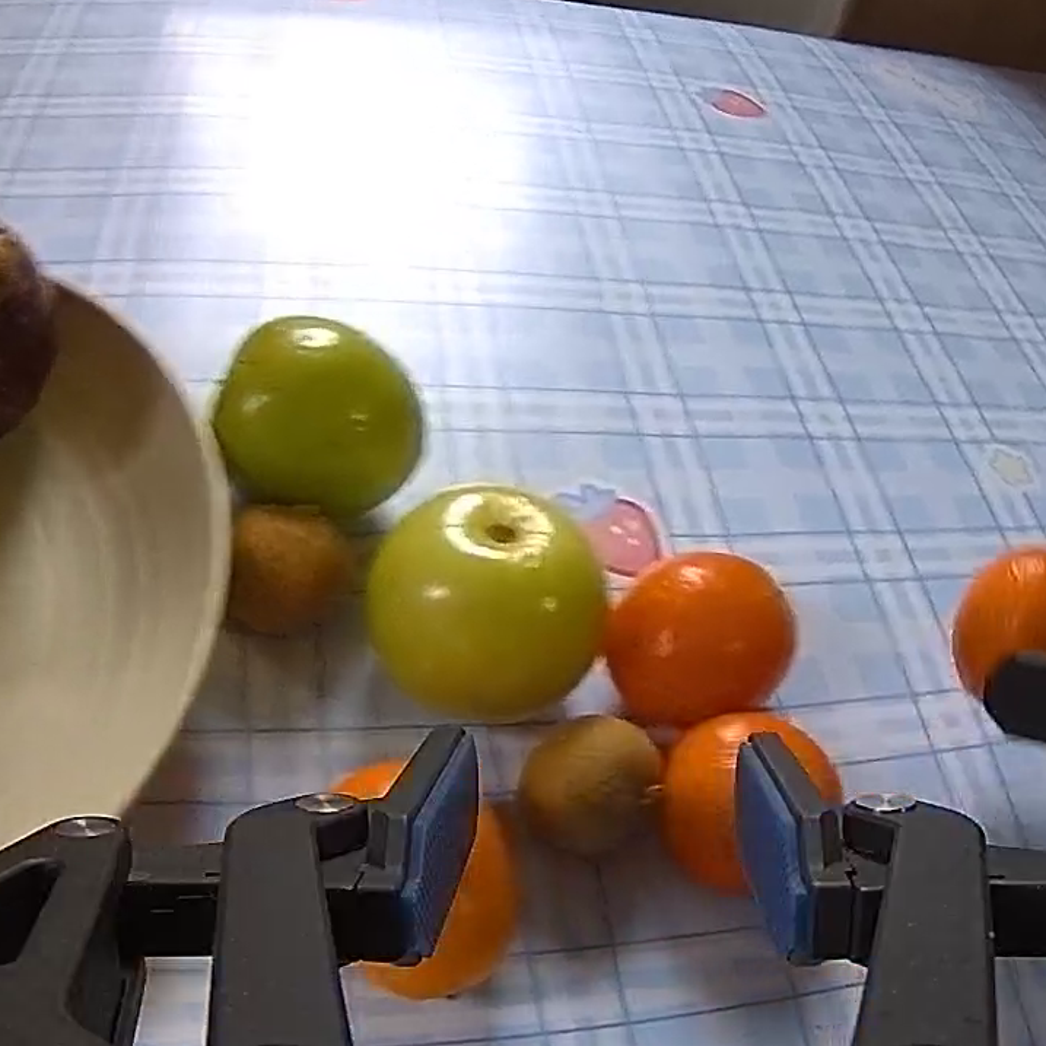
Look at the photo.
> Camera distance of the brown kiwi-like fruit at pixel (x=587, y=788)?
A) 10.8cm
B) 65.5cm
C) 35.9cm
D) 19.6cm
D
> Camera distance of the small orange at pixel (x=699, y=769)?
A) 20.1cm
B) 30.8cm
A
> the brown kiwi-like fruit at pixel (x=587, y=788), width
2.5cm
